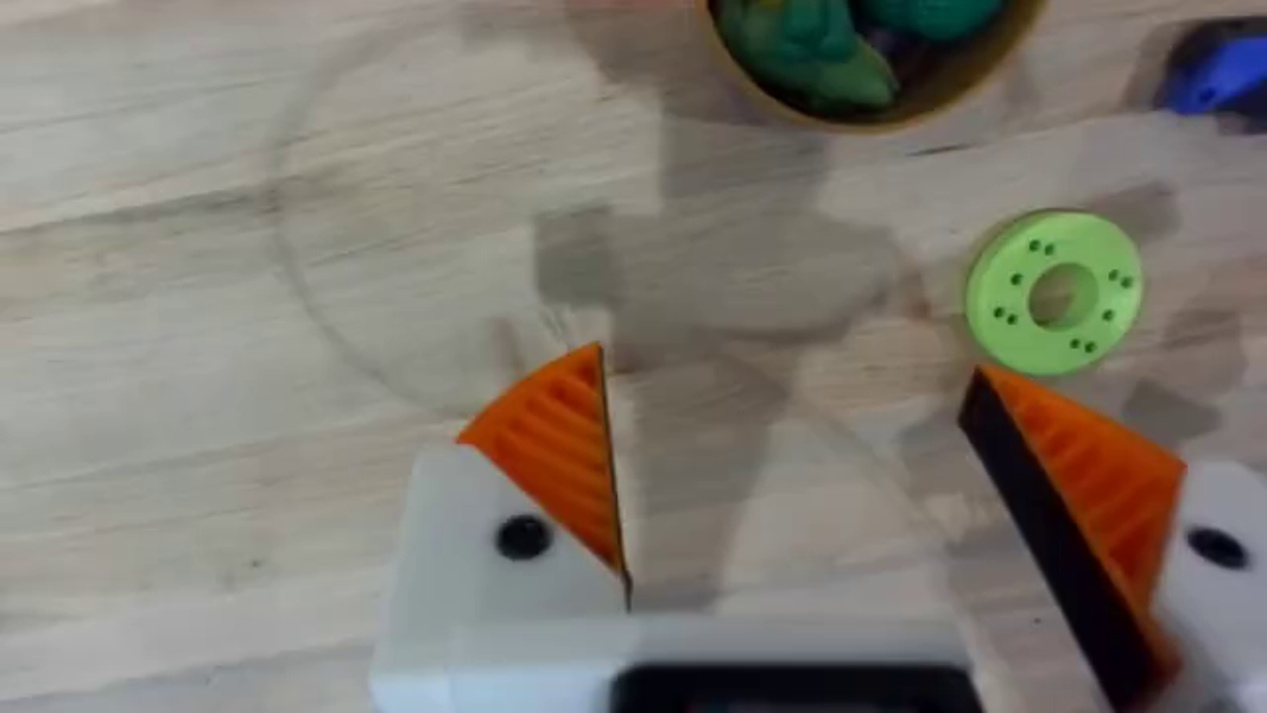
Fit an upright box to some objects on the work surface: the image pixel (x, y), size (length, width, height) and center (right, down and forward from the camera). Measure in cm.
1. green plastic ring: [1101, 266]; [9.2, 8.5, 2.0]; [22.4, -3.5, 39.4] cm

